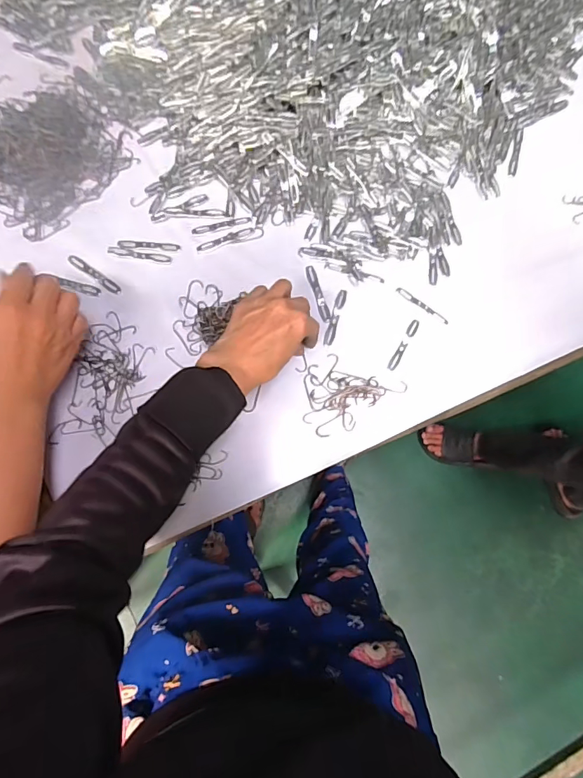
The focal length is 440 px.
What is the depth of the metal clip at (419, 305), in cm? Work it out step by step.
Edges: (396, 288), (448, 324)
Actual span ≈ 7.2 cm
Apparent span = √((448 - 396)² + (324 - 288)²) = 63 px
Depth = focal length × actual span / apparent span = 440 × 7.2 / 63 = 50.3 cm
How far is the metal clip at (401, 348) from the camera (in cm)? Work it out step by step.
Edges: (417, 320), (390, 370)
Actual span ≈ 6.5 cm
Apparent span = √((417 - 390)² + (370 - 320)²) = 57 px
Depth = focal length × actual span / apparent span = 440 × 6.5 / 57 = 50.2 cm
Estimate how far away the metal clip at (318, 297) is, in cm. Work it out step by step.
Edges: (308, 266), (327, 321)
Actual span ≈ 6.6 cm
Apparent span = √((327 - 308)² + (321 - 266)²) = 58 px
Depth = focal length × actual span / apparent span = 440 × 6.6 / 58 = 50.1 cm
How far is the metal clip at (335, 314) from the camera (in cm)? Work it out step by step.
Edges: (343, 289), (326, 345)
Actual span ≈ 6.6 cm
Apparent span = √((343 - 326)² + (345 - 289)²) = 59 px
Depth = focal length × actual span / apparent span = 440 × 6.6 / 59 = 49.2 cm
